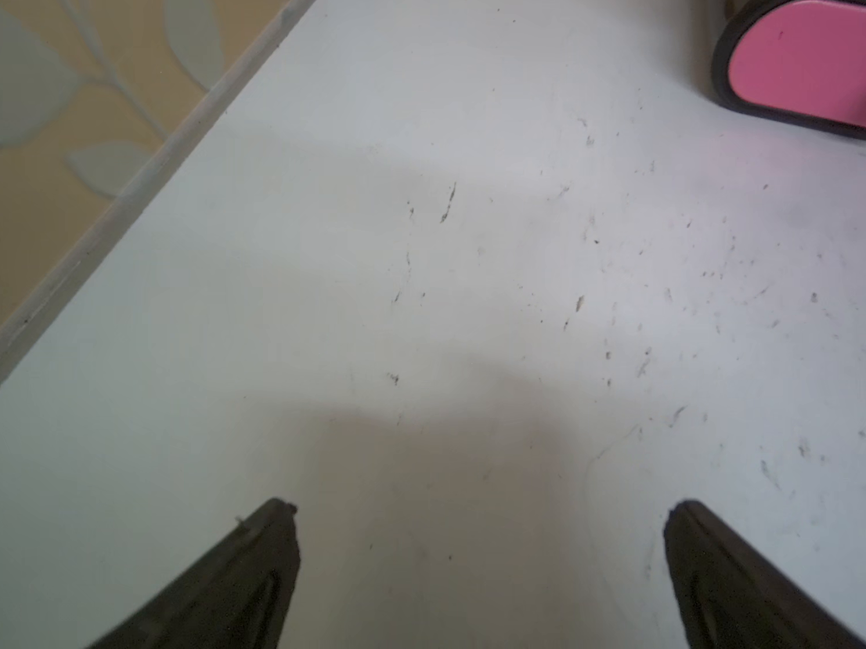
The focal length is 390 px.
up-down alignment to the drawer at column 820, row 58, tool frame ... up by 10.1 cm
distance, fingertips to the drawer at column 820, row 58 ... 26.2 cm
